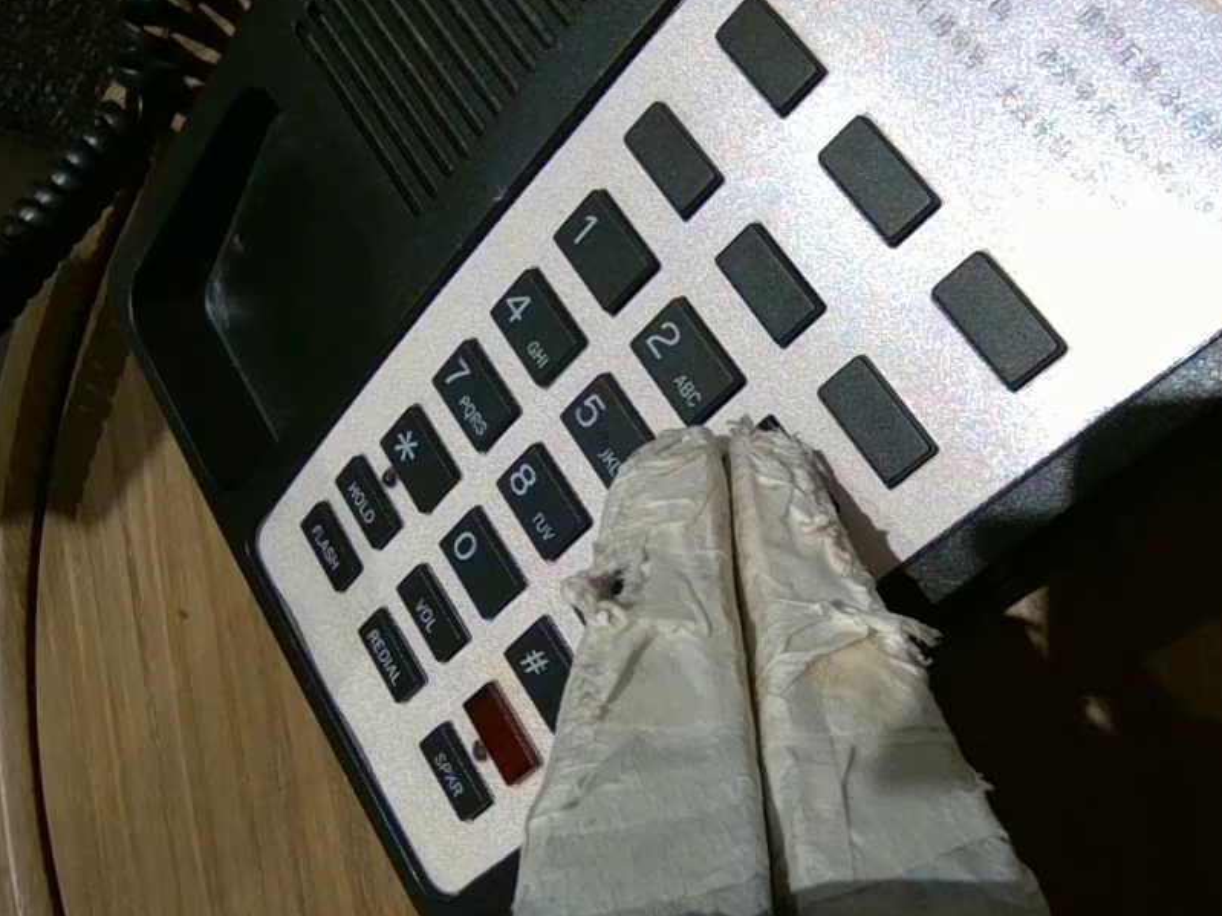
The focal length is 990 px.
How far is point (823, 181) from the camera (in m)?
0.119
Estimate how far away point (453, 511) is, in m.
0.153
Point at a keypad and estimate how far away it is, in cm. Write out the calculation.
Pixel: (690, 367)
Opposite edges: (653, 320), (718, 407)
Apparent size = sqrt((718 - 653)**2 + (407 - 320)**2) = 109 px
Actual size ~ 1.5 cm
Depth = focal length * actual size / apparent size = 990 * 1.5 / 109 = 13.6 cm
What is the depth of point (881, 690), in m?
0.085
